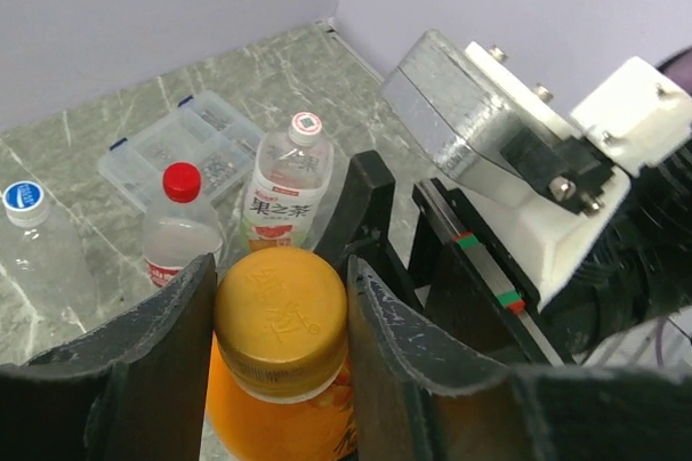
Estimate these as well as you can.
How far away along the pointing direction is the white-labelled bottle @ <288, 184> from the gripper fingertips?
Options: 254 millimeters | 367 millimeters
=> 254 millimeters
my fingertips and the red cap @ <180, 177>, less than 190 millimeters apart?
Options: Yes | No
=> No
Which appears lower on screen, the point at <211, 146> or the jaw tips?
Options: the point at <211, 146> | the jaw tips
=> the jaw tips
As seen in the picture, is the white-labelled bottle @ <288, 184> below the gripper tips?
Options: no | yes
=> no
